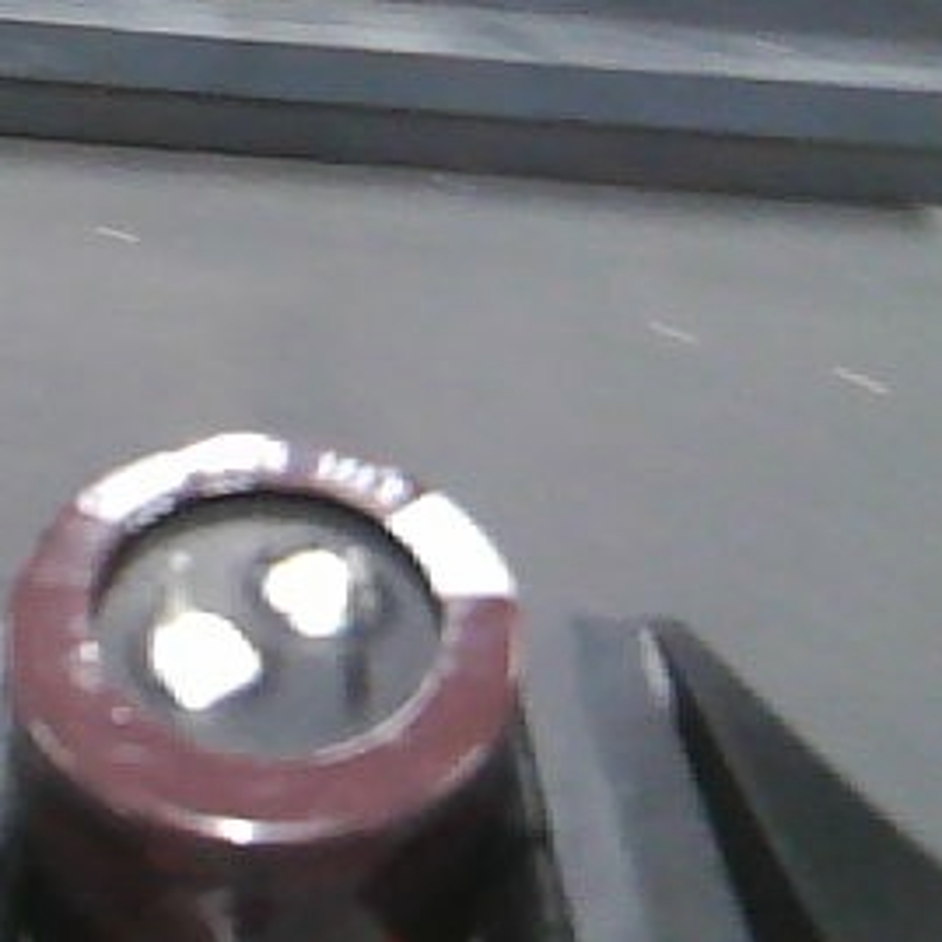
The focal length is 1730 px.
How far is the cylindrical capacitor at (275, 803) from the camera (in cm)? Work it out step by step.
Physical size ≈ 2.6 cm
Endpoints: (22, 803), (499, 803)
Size in the image = 499 - 22 = 477 px
Distance = focal length · physical size / size in the image = 1730 · 2.6 / 477 = 9.4 cm
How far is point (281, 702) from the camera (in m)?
0.098
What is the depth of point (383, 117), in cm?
102.5
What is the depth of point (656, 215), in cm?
101.3
